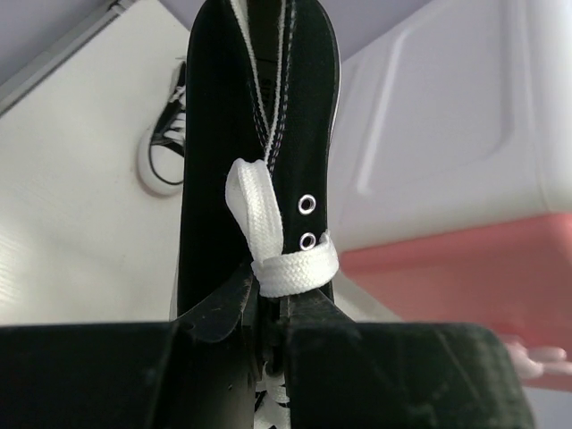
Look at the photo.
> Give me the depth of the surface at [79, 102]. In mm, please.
475 millimeters
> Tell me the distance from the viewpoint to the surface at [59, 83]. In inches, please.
18.2 inches
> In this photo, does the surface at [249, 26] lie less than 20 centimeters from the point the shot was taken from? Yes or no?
yes
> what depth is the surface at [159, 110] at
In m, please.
0.551 meters
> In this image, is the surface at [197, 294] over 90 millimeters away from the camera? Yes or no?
yes
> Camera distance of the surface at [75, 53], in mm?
487 millimeters
